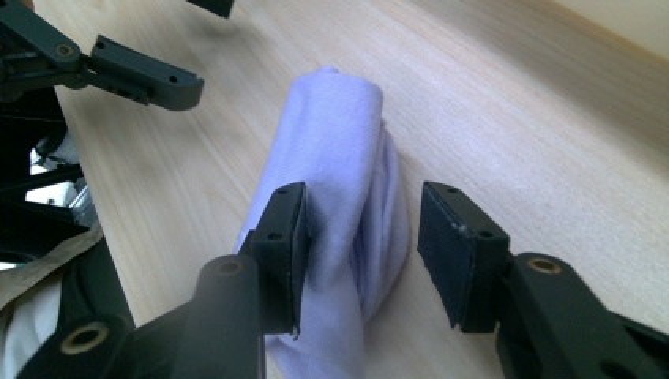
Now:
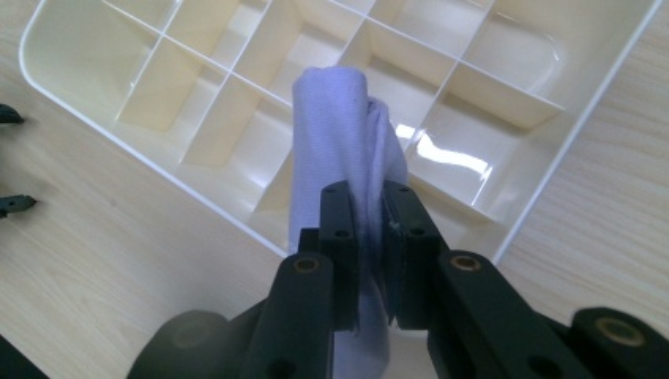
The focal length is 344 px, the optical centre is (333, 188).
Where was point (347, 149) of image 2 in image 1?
moved
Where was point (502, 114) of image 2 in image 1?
out of view
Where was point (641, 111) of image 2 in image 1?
out of view
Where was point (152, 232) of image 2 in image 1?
[418, 176]
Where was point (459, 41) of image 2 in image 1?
out of view
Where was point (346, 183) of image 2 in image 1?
moved
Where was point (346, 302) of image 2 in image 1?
on the gripper
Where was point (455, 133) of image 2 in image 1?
out of view
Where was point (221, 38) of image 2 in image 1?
out of view
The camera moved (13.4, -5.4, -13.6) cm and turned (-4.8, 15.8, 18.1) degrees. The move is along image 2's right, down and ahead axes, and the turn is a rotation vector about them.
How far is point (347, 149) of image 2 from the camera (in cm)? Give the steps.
Match in image 1: it moved, so can't triangulate
Depth ≈ 9.7 cm
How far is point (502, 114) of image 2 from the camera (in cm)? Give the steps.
Match in image 1: out of view, so can't triangulate
Depth ≈ 20.6 cm
